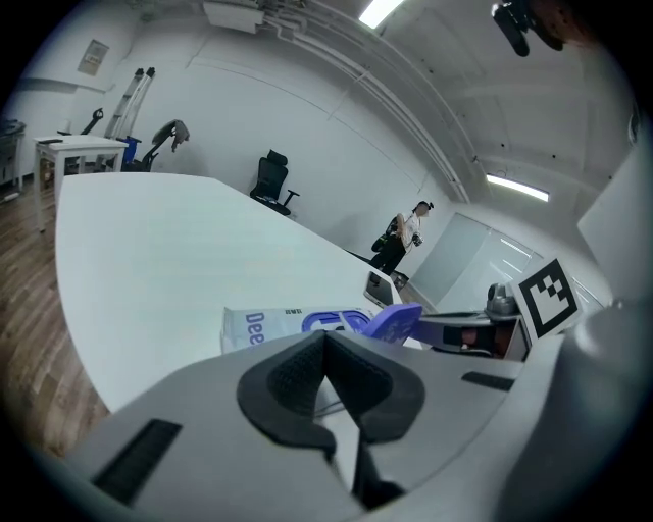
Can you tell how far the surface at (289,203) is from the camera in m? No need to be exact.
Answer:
About 2.5 m from the camera.
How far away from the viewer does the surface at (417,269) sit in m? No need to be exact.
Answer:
Looks like 4.1 m.
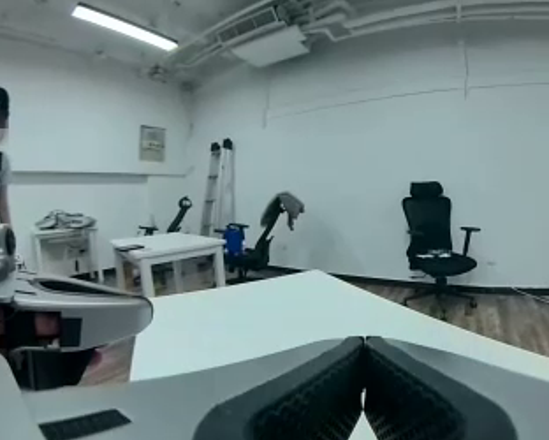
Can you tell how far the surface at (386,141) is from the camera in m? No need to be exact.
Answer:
About 2.5 m from the camera.
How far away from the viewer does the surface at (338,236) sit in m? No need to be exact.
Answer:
Looks like 3.0 m.
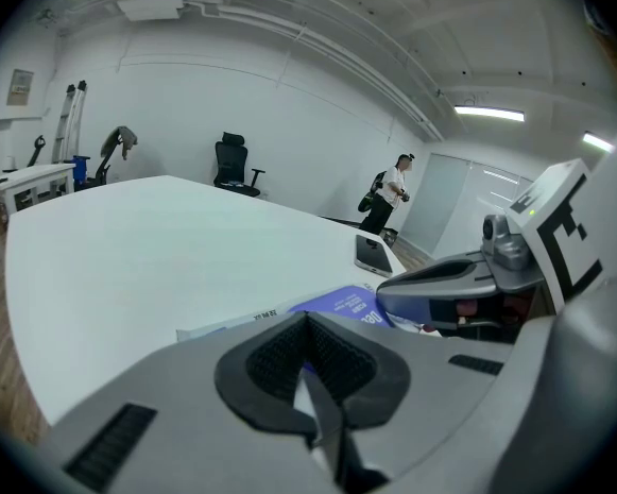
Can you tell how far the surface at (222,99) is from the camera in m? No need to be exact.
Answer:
About 1.5 m from the camera.
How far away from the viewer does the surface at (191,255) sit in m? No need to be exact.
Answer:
Looks like 0.2 m.
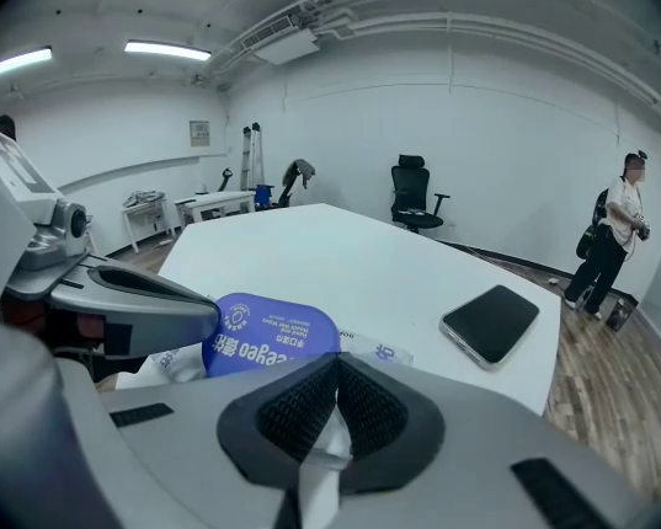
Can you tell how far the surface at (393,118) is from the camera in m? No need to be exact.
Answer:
About 1.9 m from the camera.
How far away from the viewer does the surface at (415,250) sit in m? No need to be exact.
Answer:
Looks like 0.4 m.
